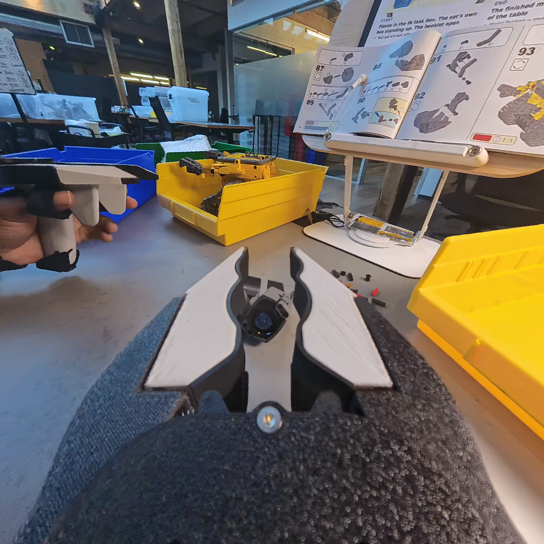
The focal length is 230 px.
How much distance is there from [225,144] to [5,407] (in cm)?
84.4

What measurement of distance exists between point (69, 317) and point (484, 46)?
545mm

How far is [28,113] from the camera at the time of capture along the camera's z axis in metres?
1.96

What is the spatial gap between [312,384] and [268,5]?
18.859 ft

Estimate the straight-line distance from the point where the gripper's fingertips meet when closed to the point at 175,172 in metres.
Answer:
0.41

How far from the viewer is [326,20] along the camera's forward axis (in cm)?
451.2

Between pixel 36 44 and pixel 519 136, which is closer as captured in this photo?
pixel 519 136

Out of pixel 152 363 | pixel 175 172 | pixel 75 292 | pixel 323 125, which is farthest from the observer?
pixel 175 172

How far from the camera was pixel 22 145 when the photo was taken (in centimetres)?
230.4

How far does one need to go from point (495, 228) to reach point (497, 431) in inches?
76.26

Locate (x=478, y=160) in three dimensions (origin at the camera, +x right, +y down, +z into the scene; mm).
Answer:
(233, -126, 257)

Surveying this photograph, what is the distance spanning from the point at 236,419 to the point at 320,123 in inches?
17.44

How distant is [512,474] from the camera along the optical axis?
0.15m

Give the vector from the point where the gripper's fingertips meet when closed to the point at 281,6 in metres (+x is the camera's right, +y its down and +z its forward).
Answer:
(0.146, -4.192, 3.466)

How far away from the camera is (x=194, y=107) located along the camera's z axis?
3575 millimetres

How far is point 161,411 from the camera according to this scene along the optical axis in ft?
0.18

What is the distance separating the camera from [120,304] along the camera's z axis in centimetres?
26.1

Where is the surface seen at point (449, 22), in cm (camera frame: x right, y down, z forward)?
(22.0, -30.9, 28.2)

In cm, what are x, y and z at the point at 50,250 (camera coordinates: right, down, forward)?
(-24.9, -2.4, 25.7)

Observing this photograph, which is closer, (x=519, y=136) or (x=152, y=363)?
(x=152, y=363)

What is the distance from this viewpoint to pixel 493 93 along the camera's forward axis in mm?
252

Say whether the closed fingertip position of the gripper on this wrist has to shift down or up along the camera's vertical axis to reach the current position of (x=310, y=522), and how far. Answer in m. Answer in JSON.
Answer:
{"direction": "down", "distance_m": 0.057}

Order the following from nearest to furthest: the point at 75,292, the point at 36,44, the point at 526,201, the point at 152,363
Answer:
1. the point at 152,363
2. the point at 75,292
3. the point at 526,201
4. the point at 36,44

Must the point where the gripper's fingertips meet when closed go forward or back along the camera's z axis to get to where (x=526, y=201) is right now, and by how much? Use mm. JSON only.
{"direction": "forward", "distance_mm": 1410}

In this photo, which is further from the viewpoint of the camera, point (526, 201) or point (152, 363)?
point (526, 201)

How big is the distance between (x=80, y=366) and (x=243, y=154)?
1.404 feet

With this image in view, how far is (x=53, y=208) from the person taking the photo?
0.730 ft
